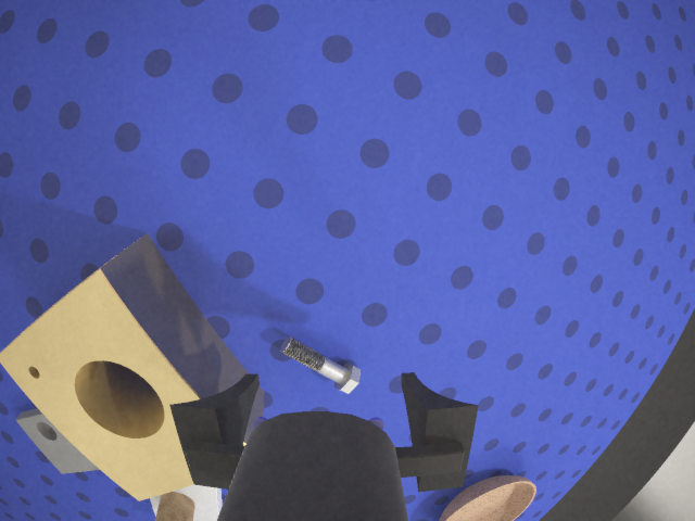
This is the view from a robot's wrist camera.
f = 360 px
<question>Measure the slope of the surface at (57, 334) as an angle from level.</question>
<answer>Roughly 0°.</answer>
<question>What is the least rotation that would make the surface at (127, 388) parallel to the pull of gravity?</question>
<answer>Roughly 0°.</answer>
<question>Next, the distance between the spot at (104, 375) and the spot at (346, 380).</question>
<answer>Roughly 5 inches.</answer>
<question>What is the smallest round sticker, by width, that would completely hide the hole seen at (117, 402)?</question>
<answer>Roughly 2 inches.</answer>
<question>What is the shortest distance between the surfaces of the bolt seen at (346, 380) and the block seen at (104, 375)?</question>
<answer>Roughly 1 inch.</answer>
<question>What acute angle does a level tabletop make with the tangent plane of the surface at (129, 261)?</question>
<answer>Roughly 90°.</answer>
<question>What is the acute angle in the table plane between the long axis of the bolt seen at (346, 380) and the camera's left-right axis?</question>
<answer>Roughly 39°.</answer>
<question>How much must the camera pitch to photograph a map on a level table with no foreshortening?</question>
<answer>Roughly 21°.</answer>
